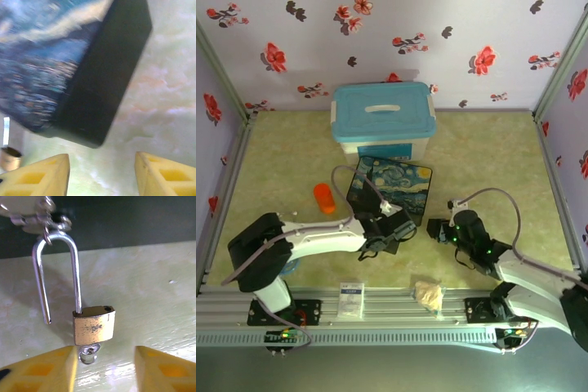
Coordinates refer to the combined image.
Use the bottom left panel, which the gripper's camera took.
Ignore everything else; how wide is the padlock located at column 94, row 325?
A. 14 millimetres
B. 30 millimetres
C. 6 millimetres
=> B
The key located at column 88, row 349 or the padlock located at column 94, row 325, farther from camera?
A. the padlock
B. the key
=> B
